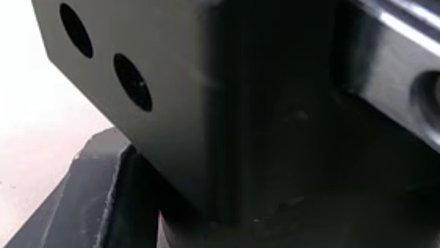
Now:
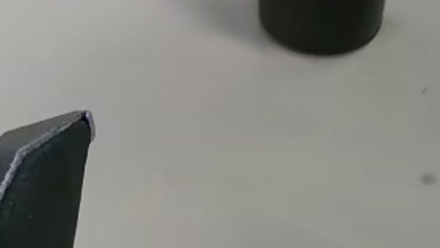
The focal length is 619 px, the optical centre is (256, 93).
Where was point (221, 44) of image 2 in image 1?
hidden
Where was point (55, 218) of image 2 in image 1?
on the gripper
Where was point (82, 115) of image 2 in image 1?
on the gripper
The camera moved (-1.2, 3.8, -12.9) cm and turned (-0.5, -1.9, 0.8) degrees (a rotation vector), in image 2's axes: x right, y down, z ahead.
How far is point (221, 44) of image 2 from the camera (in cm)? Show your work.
Same point in image 1: hidden, so can't triangulate
Depth by eye: about 23.2 cm
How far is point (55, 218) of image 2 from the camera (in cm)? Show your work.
Same point in image 1: it moves with the camera, so can't triangulate
Depth by eye: about 8.1 cm
